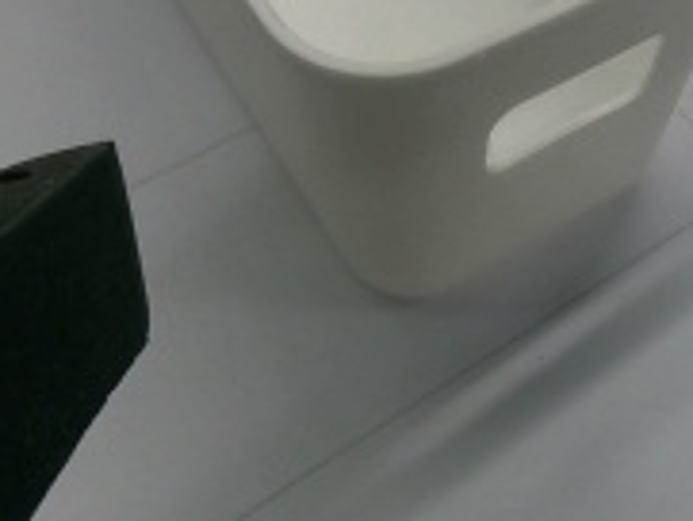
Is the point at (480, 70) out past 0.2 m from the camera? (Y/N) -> N
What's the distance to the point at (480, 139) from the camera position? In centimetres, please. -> approx. 14.4 cm
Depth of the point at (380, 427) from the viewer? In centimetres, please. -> approx. 19.1 cm
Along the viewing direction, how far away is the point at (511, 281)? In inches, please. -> approx. 8.0 in
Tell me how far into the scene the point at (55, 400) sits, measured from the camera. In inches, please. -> approx. 3.2 in
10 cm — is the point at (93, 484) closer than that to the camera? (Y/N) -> N
